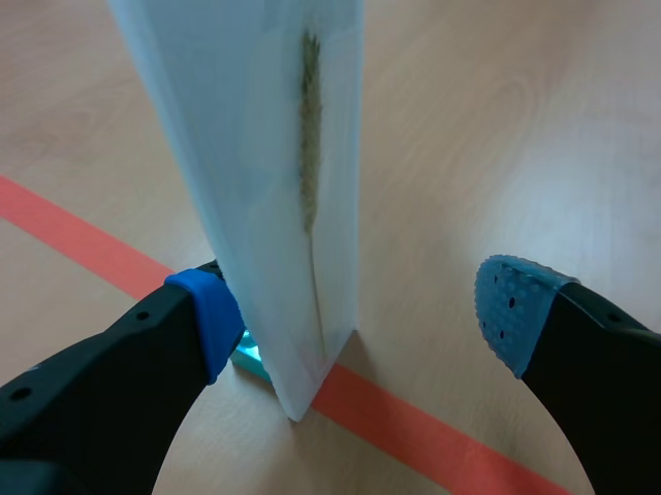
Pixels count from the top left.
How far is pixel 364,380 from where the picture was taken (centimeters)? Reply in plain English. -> Pixel 364,380 sits 15.4 centimeters from the camera.
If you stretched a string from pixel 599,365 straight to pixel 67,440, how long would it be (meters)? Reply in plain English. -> From pixel 599,365 to pixel 67,440 it is 0.100 meters.
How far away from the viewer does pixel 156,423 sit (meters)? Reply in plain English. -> The distance between the lens and pixel 156,423 is 0.090 meters.
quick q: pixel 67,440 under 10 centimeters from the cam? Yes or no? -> yes
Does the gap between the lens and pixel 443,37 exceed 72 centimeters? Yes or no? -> no
